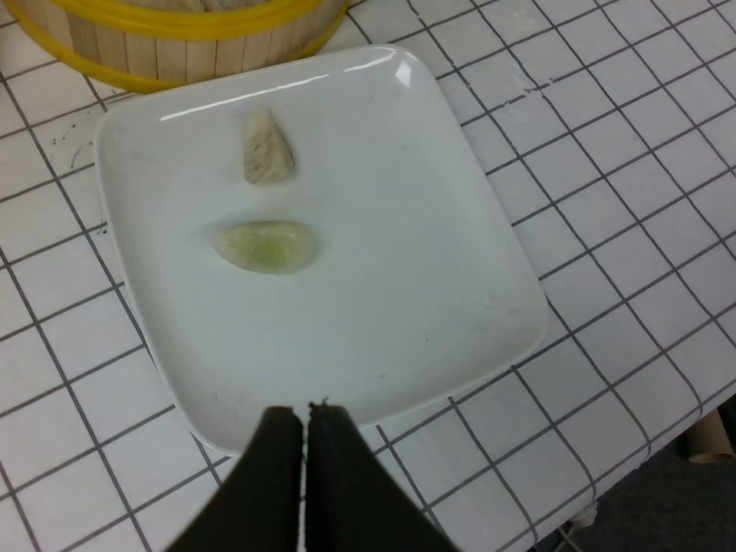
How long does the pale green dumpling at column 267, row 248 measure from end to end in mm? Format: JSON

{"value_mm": 59}

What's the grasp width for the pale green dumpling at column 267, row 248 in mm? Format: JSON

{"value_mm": 30}

